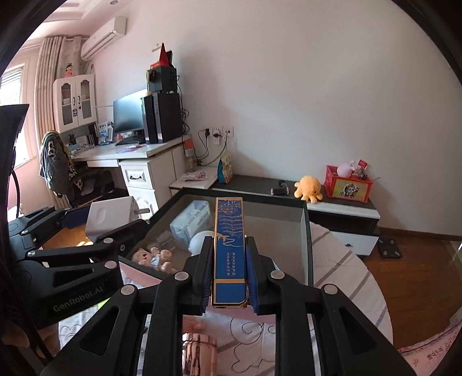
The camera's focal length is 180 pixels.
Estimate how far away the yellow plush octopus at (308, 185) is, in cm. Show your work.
True size ≈ 16.5 cm
Edge pixels: (308, 202), (309, 175)
Size in the image = sqrt((309 - 308)^2 + (202 - 175)^2) = 27 px
Depth = focal length * true size / size in the image = 180 * 16.5 / 27 = 110.0 cm
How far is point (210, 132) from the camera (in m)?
1.355
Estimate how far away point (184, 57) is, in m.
1.107
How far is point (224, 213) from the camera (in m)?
0.126
